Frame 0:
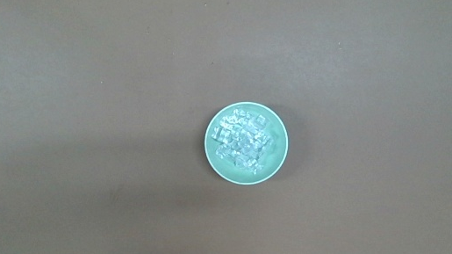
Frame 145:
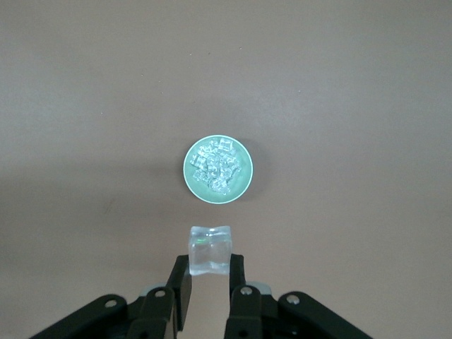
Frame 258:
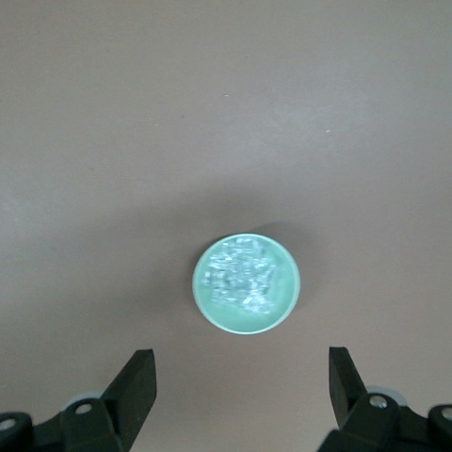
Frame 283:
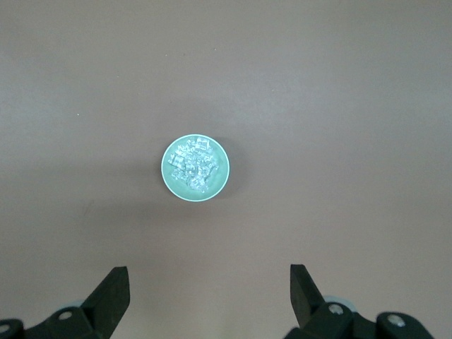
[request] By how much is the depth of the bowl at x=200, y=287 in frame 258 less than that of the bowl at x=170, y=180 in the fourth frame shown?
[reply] 8.3 centimeters
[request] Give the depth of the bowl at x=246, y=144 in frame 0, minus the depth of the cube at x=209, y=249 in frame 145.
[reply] 40.4 centimeters
